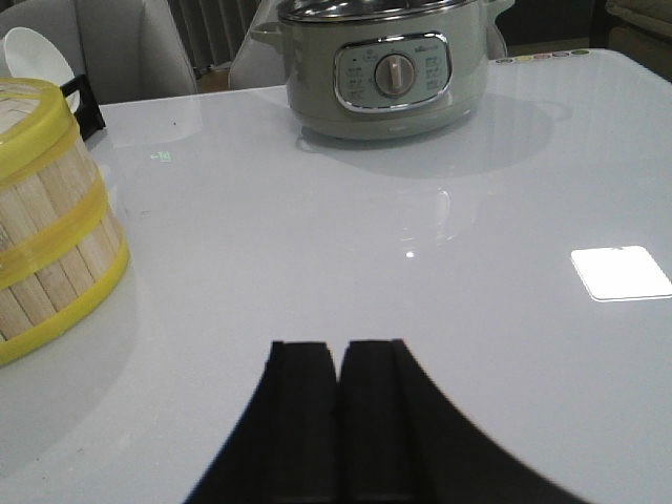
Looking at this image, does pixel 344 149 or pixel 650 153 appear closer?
pixel 650 153

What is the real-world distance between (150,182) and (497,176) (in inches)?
14.93

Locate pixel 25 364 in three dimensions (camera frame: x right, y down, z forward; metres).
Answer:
(-0.213, 0.087, 0.362)

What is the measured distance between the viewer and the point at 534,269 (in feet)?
1.24

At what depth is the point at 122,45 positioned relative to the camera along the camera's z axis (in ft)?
3.16

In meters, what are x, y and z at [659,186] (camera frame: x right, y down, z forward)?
(0.284, -0.046, 0.453)

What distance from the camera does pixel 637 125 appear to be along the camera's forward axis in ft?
1.84

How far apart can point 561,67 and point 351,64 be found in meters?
0.39

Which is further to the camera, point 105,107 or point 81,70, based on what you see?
point 81,70

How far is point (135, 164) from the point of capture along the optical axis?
2.119 ft

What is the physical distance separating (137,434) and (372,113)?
0.39 metres

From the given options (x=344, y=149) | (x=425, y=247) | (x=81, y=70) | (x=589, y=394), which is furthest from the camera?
(x=81, y=70)

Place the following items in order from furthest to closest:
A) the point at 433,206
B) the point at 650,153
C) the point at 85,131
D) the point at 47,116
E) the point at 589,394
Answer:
the point at 85,131 > the point at 650,153 > the point at 433,206 > the point at 47,116 > the point at 589,394

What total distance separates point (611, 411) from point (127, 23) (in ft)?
3.21

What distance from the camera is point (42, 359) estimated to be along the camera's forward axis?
365 millimetres

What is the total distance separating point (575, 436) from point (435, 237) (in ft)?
0.64

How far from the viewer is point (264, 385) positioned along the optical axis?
98 millimetres

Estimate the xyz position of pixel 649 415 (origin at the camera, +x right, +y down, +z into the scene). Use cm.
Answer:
(16.4, 9.1, 27.0)

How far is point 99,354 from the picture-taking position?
0.36 m

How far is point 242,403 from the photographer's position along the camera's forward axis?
1.017 ft

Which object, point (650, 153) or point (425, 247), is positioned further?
point (650, 153)

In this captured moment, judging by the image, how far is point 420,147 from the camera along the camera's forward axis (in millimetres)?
581

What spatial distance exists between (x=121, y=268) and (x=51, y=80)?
1.415ft
